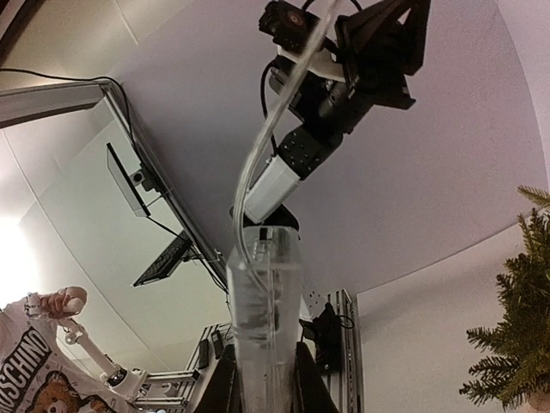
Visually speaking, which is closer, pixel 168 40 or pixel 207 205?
pixel 168 40

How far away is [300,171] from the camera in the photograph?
15.78 inches

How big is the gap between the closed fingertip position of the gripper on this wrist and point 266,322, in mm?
31

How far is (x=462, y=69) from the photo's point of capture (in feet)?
1.883

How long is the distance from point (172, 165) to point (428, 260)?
80.4 centimetres

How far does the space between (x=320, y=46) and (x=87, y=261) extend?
70.13 inches

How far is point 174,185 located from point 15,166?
1419mm

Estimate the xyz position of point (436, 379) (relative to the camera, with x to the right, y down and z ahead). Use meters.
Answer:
(0.347, 0.359, 0.475)

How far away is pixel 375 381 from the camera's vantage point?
561 mm

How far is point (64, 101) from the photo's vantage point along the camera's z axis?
0.547m

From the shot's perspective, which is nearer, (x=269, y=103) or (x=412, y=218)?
(x=269, y=103)

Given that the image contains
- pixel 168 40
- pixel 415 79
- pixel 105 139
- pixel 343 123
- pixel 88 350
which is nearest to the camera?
pixel 343 123

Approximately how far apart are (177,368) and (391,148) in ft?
6.343

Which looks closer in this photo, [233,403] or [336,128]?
[233,403]

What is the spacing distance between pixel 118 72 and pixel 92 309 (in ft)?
5.511

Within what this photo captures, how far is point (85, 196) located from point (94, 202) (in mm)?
70

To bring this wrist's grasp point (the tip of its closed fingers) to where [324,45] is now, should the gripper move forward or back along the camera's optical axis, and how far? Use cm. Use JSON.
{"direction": "forward", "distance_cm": 14.4}

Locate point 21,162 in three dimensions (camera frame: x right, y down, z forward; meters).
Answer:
(-1.492, -0.271, 1.338)

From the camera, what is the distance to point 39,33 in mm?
1036

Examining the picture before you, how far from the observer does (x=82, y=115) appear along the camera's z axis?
1161 mm

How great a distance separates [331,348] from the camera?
70.8 centimetres

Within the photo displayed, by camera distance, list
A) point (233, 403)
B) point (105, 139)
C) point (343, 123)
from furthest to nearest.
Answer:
1. point (105, 139)
2. point (343, 123)
3. point (233, 403)

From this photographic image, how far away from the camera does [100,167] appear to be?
124.8 cm

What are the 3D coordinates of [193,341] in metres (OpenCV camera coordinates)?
(-0.451, 0.800, 1.607)

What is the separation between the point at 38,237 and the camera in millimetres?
1556

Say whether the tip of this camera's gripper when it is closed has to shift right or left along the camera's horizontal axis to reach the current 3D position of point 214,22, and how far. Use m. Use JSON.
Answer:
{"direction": "left", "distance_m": 0.137}

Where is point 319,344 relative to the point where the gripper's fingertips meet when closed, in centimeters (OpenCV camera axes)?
(13.2, 30.8, 61.9)
